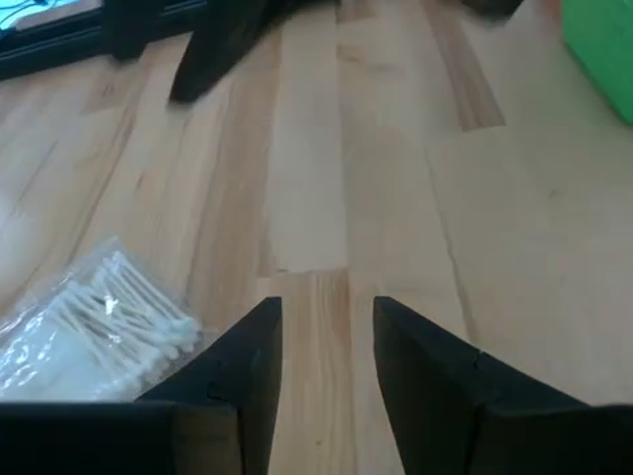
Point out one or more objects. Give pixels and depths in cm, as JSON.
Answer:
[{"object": "packet", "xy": [81, 336], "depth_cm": 18.2}]

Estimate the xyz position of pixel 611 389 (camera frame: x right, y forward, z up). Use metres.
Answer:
(0.095, 0.142, -0.049)

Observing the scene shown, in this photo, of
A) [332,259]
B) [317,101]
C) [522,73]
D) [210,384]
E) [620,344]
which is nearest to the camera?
[210,384]

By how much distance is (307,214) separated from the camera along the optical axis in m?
0.22

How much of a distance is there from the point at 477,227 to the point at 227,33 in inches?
5.11

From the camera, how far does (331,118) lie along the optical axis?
268mm

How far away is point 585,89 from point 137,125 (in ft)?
0.95

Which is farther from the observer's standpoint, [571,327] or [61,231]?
[61,231]

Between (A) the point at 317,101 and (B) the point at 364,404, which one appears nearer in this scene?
(B) the point at 364,404

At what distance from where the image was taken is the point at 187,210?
0.798ft

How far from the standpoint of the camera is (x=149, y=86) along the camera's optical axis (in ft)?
1.16

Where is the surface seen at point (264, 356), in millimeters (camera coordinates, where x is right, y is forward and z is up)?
(-9, 73, -20)

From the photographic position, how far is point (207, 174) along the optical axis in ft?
0.85

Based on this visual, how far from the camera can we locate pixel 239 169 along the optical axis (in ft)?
0.84

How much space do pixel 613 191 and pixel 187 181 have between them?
0.719 ft

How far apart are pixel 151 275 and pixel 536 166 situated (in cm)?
19.6

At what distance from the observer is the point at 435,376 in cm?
7.1

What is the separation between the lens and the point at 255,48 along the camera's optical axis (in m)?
0.35
